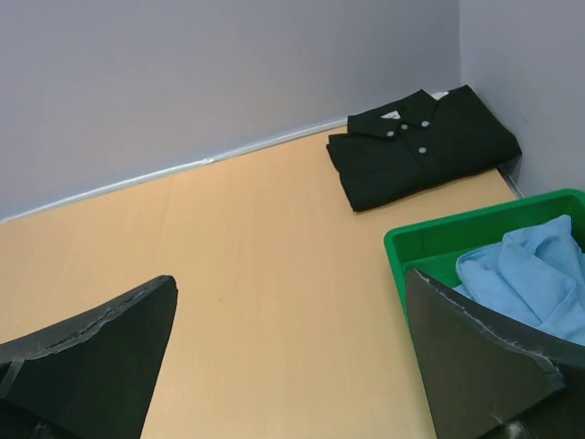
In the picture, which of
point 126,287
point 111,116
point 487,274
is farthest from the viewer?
point 111,116

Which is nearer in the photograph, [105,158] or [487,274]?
[487,274]

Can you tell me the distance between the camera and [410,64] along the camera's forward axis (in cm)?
75.3

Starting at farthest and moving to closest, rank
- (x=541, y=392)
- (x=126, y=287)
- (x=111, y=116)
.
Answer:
(x=111, y=116), (x=126, y=287), (x=541, y=392)

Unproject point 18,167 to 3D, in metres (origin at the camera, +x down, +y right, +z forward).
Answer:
(-0.113, -0.603, 0.883)

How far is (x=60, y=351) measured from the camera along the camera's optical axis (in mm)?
80

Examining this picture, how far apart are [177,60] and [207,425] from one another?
0.610 m

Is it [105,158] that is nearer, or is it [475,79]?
[475,79]

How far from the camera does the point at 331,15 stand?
0.690 m

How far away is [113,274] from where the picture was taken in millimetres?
699

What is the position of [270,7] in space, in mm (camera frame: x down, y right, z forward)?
(-359, -36, 678)

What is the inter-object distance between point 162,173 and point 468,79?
65.3cm

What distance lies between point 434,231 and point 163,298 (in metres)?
0.427

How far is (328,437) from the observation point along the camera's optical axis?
41.3 centimetres

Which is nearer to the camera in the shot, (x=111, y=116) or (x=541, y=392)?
(x=541, y=392)

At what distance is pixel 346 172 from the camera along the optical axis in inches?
26.09

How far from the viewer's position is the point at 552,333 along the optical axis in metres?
0.385

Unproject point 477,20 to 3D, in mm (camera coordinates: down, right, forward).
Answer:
(-319, 297, 630)

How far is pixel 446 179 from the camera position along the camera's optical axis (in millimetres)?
601

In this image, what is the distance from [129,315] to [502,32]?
63.8 cm

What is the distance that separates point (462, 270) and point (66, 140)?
806mm

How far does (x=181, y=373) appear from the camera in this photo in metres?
0.520

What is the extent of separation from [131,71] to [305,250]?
0.472m
